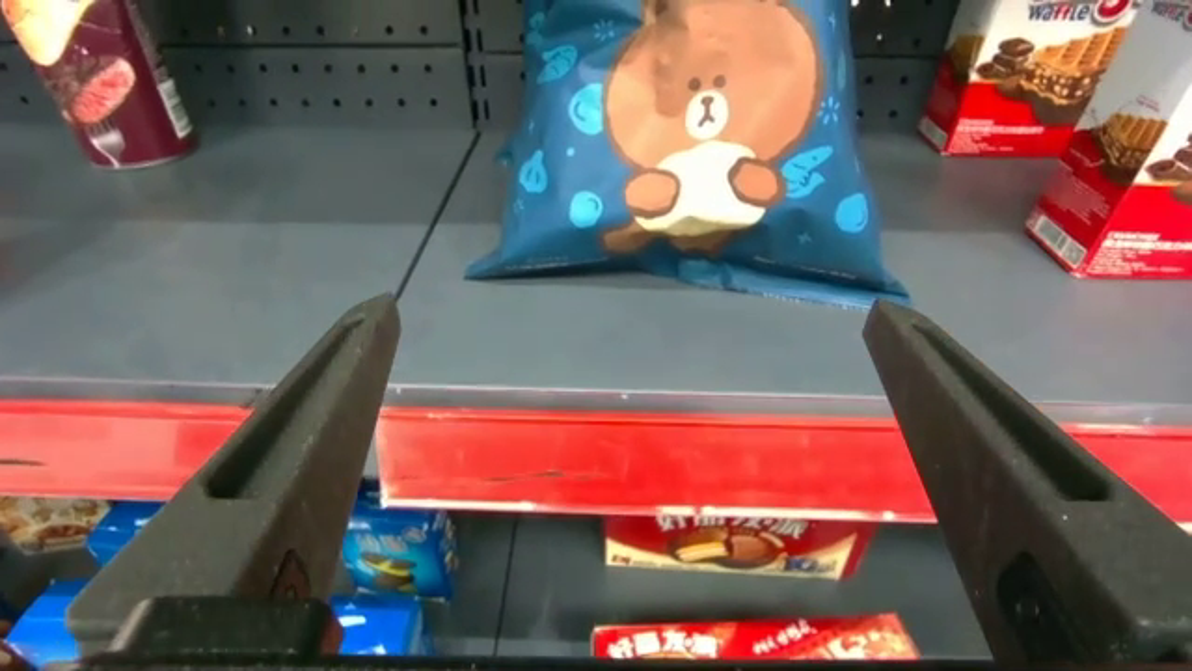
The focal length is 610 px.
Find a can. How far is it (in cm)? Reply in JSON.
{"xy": [84, 38], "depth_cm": 35.1}
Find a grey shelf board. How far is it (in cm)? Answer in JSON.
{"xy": [1083, 338], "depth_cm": 26.0}
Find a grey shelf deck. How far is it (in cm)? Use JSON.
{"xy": [183, 267], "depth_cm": 31.1}
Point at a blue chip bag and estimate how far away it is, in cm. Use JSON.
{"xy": [690, 179], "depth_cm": 24.8}
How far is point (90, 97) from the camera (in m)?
0.37
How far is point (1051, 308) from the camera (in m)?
0.28
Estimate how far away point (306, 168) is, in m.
0.40
